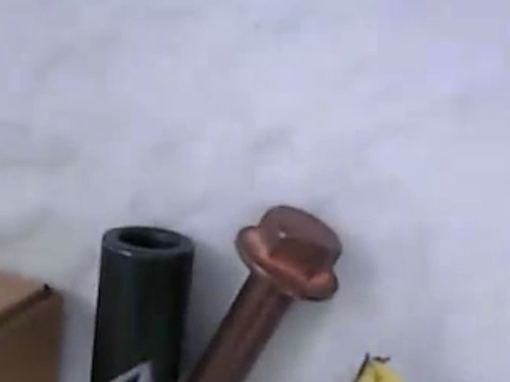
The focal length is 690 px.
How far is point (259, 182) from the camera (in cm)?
14.7
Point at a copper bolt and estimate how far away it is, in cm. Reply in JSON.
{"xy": [255, 325], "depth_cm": 14.9}
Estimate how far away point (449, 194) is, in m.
0.139
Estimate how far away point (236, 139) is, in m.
0.145
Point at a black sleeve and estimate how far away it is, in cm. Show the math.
Location: (145, 299)
Endpoints: (96, 312), (185, 320)
Apparent size = sqrt((185 - 96)^2 + (320 - 312)^2) = 89 px
Real size ≈ 2.0 cm
Depth = focal length * real size / apparent size = 690 * 2.0 / 89 = 15.5 cm
